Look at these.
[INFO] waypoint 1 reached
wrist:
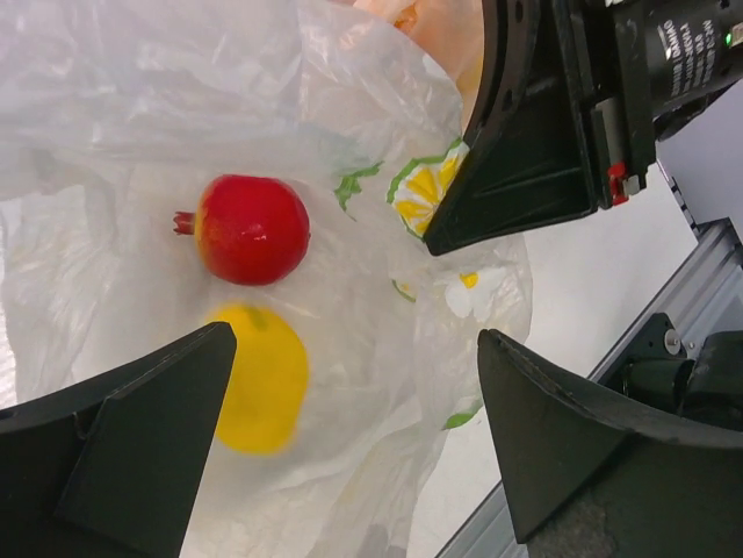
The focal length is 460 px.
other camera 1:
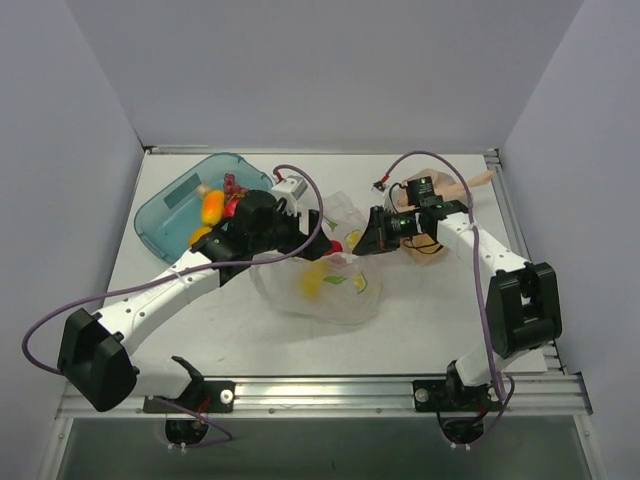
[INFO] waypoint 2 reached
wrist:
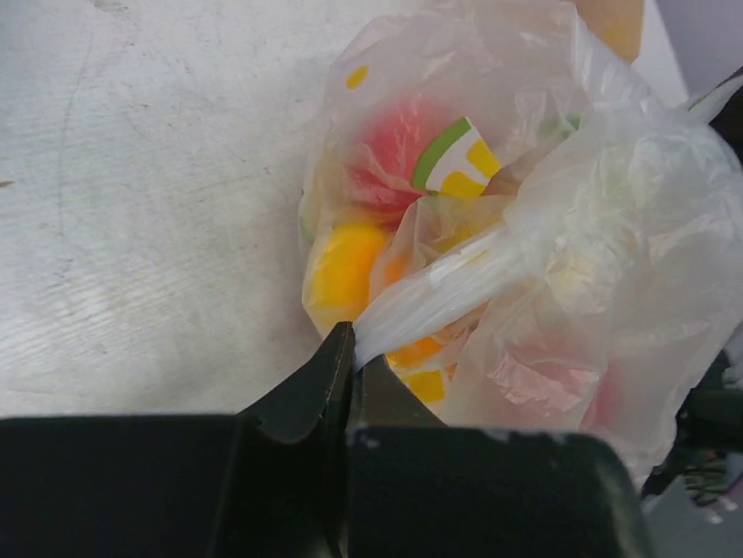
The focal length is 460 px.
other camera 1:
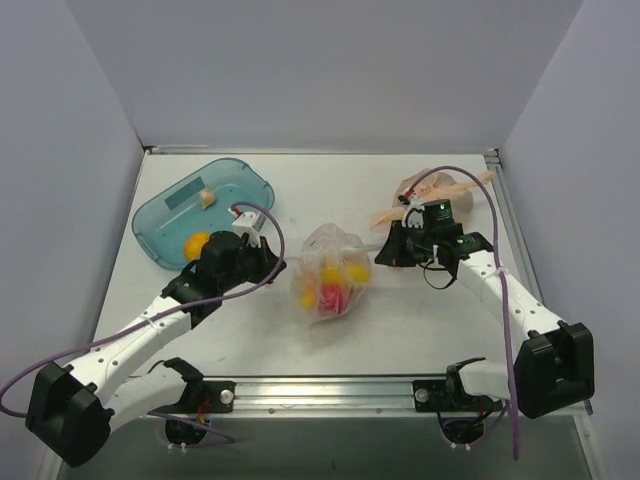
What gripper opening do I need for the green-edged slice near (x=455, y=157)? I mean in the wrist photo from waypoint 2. I'd say 1 inch.
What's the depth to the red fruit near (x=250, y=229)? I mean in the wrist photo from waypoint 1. Somewhere near 11 inches.
